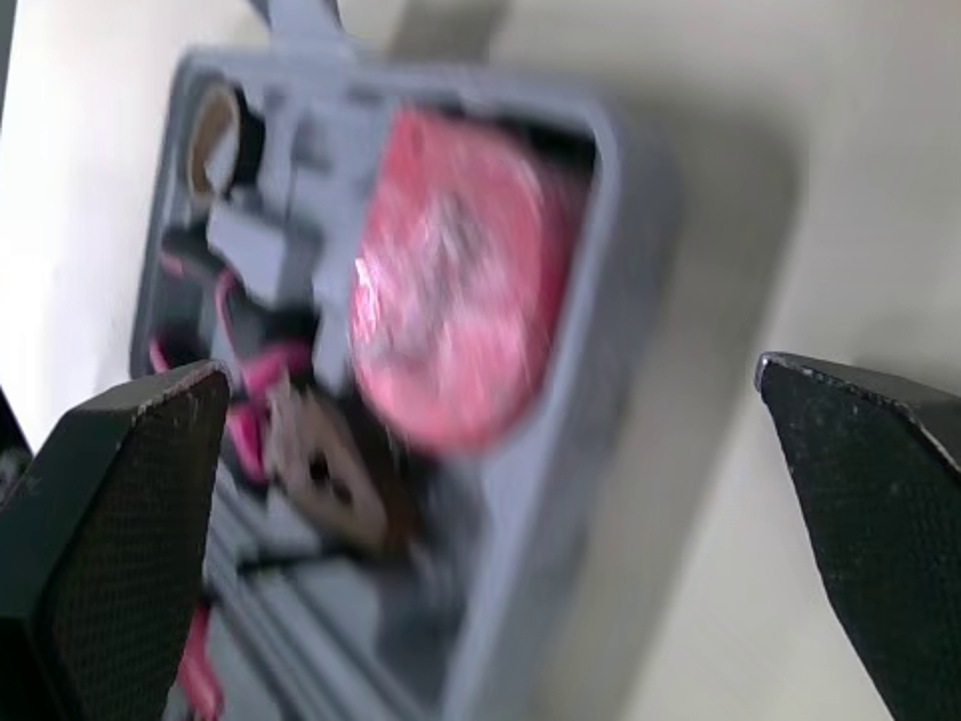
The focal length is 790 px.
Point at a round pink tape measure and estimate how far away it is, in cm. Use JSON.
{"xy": [454, 290], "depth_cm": 13.1}
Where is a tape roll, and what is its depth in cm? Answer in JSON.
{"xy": [214, 146], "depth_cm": 25.4}
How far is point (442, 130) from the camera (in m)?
0.139
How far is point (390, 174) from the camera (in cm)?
14.9
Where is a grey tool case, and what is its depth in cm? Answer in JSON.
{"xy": [636, 320], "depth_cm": 11.6}
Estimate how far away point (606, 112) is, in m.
0.110
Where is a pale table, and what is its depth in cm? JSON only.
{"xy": [784, 40], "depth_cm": 10.1}
